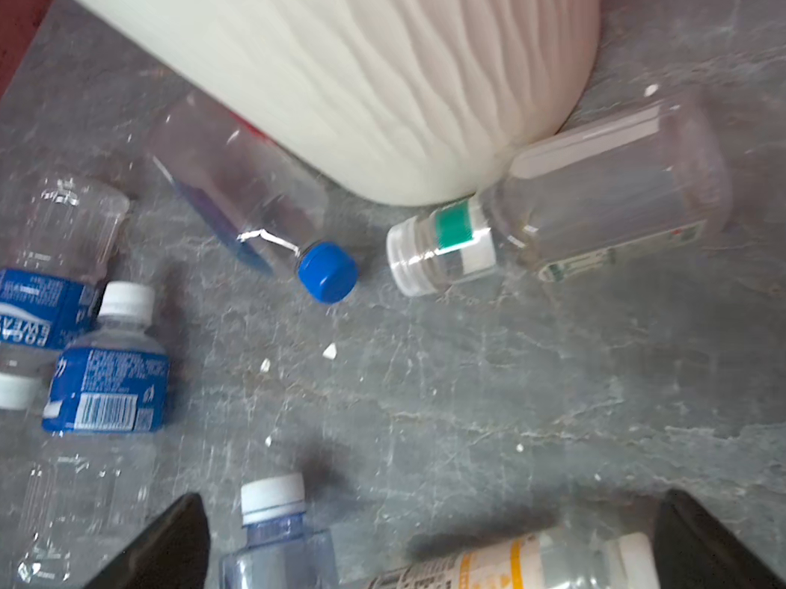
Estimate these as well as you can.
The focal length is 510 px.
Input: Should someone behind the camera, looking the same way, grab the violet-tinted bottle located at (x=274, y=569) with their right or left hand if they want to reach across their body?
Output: right
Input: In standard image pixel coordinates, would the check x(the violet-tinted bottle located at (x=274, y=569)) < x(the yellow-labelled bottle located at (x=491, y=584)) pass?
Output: yes
